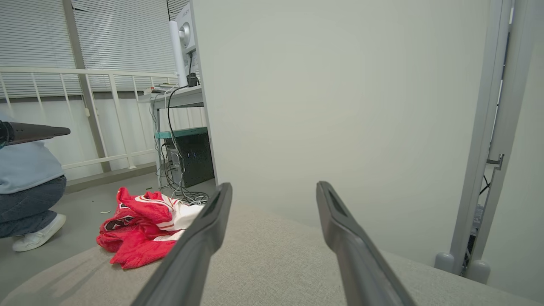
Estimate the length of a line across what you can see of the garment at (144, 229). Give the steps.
True size ~ 15.1 cm
Endpoints: (125, 268), (162, 194)
Apparent size = sqrt((162 - 125)**2 + (268 - 194)**2) = 83 px
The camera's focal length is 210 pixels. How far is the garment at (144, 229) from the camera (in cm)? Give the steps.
Distance from the camera = focal length * true size / apparent size = 210 * 15.1 / 83 = 38.2 cm
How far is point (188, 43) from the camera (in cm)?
123.3
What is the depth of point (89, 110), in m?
1.938
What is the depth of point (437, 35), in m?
0.435
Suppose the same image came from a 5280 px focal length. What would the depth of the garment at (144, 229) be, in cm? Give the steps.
Distance from the camera = focal length * true size / apparent size = 5280 * 15.1 / 83 = 960.6 cm
